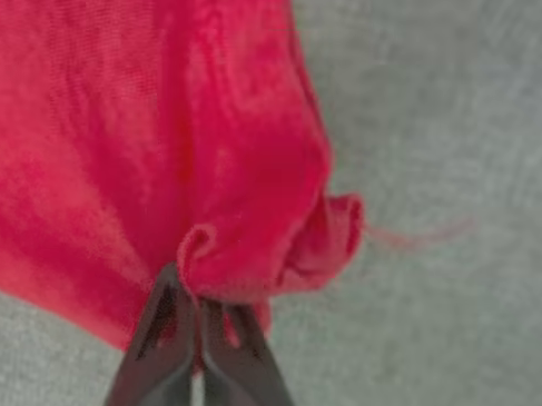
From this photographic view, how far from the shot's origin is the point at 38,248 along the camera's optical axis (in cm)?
12.8

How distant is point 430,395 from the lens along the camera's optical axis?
141 millimetres

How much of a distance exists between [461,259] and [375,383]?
0.038 m

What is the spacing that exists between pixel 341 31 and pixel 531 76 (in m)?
0.042

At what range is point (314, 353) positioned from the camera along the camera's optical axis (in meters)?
0.138

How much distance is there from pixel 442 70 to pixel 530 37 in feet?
0.062

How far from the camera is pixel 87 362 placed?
14.1 centimetres

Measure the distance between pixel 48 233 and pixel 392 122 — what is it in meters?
0.084

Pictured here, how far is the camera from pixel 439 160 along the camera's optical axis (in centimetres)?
12.7

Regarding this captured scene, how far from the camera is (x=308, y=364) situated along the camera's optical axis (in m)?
0.139

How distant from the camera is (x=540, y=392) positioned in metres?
0.141

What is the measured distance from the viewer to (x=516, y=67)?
0.408 feet

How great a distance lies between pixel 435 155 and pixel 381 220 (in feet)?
0.060

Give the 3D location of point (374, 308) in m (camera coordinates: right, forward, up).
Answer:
(0.025, 0.136, -0.026)

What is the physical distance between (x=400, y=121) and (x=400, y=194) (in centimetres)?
1.6

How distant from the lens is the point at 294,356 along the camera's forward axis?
138mm

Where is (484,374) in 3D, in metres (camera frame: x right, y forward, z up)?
(0.053, 0.140, -0.043)

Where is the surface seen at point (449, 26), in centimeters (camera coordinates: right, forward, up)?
(3.6, 12.2, 3.7)
